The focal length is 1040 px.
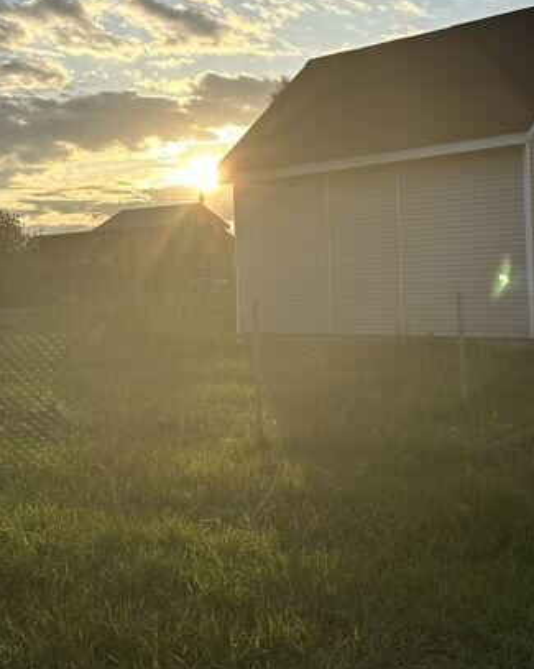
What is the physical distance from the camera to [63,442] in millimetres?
10235

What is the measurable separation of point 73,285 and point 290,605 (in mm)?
41773

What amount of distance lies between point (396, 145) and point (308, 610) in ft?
47.6

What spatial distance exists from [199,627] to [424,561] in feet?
5.05

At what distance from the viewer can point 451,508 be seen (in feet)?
23.4

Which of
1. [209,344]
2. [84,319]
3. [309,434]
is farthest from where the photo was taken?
[84,319]

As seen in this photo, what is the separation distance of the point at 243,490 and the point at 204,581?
200cm

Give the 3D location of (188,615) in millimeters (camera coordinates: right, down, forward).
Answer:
(-375, 1371, 5490)

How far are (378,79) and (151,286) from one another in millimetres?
35543

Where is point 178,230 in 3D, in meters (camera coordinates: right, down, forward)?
(-5.36, -6.34, 63.71)

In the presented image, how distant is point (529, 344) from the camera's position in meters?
17.8

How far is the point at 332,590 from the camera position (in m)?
5.74

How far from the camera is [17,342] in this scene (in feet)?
63.7

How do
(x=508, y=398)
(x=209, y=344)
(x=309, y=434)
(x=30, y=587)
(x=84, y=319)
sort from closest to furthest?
(x=30, y=587)
(x=309, y=434)
(x=508, y=398)
(x=209, y=344)
(x=84, y=319)

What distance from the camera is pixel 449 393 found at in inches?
501

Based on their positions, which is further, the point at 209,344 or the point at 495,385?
the point at 209,344

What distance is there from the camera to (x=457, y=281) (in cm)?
1890

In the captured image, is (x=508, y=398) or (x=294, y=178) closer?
(x=508, y=398)

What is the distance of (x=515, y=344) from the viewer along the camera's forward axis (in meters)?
18.0

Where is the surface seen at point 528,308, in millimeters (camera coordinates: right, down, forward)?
(4494, -437, 17690)

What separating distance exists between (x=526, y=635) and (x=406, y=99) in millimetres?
17096

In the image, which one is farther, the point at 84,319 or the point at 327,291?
the point at 84,319

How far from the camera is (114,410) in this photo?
12.1 m
